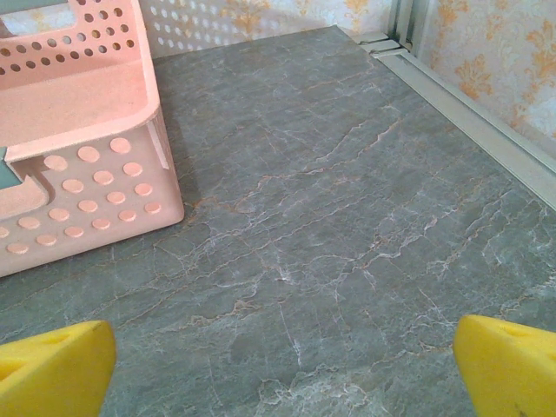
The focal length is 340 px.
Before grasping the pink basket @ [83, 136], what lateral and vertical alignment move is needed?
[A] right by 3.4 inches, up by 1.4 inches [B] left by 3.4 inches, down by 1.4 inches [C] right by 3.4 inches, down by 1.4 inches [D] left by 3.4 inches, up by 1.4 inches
[D] left by 3.4 inches, up by 1.4 inches

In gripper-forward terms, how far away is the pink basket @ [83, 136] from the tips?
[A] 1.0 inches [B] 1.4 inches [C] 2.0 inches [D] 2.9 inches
[D] 2.9 inches

